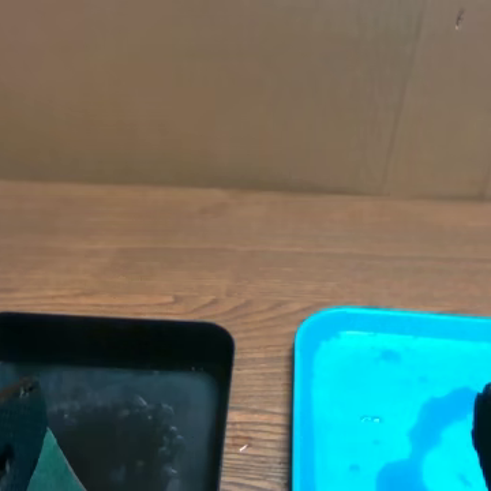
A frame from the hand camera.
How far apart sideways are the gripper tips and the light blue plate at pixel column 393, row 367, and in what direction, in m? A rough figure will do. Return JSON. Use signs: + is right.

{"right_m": 0.10}

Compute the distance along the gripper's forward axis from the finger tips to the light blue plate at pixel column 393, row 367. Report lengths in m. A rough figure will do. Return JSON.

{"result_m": 0.19}

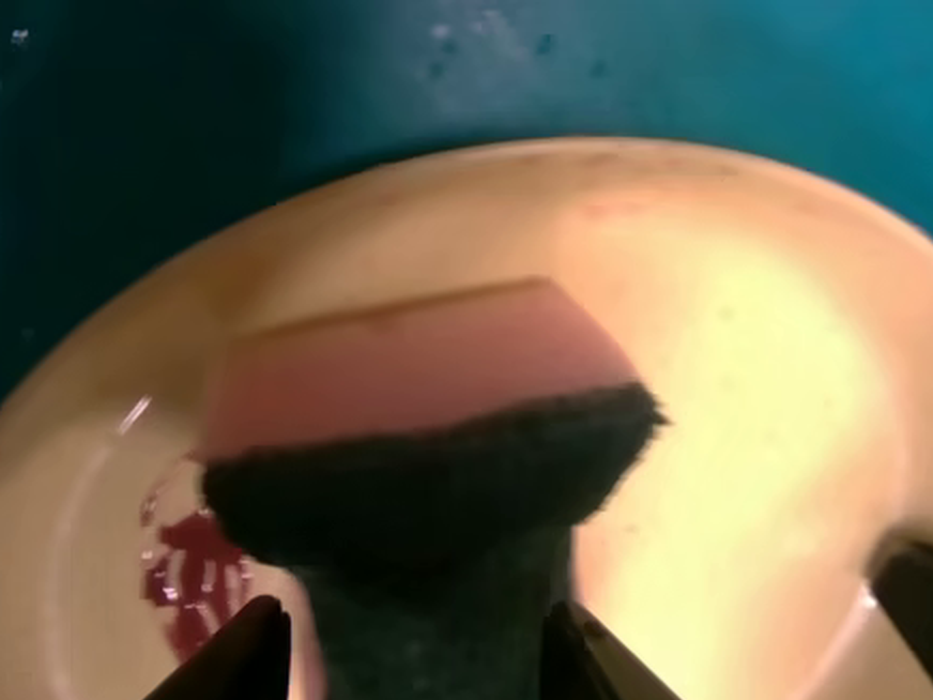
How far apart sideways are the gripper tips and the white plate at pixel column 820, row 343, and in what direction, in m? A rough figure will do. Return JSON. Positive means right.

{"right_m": 0.07}

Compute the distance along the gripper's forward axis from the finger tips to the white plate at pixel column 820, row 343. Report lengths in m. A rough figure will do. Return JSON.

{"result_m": 0.04}

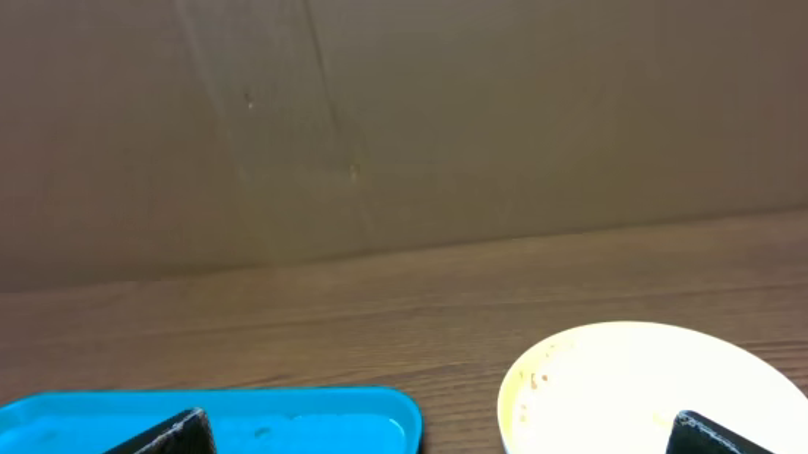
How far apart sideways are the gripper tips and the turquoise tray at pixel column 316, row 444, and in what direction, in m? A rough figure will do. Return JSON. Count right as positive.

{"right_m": -0.09}

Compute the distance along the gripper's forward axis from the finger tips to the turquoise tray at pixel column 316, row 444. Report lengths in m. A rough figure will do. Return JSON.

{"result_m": 0.19}

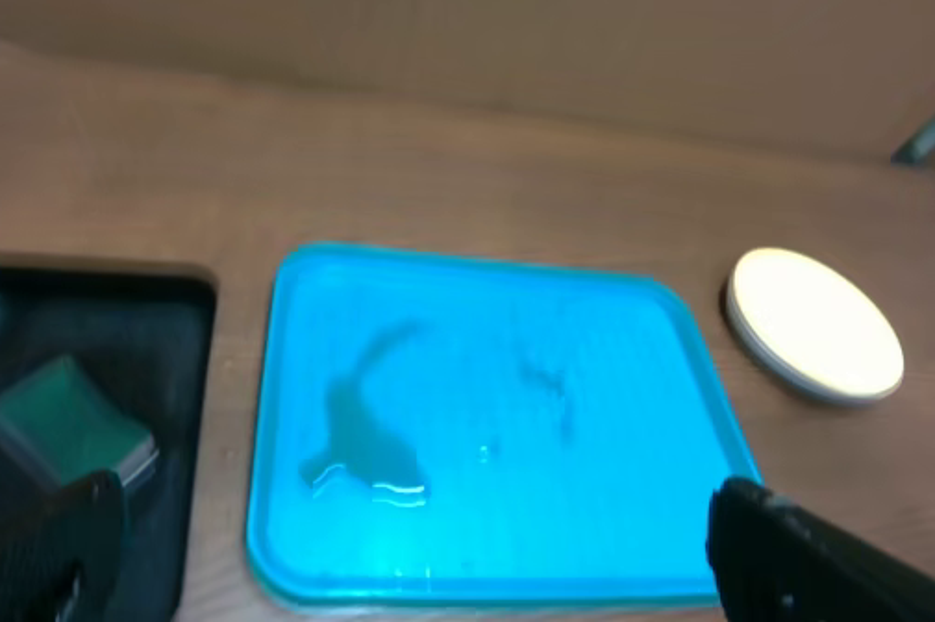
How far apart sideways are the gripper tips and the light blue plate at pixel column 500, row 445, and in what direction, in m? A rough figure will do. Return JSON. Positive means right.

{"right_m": 0.07}

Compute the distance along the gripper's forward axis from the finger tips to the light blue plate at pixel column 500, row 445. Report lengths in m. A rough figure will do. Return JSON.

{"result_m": 0.31}

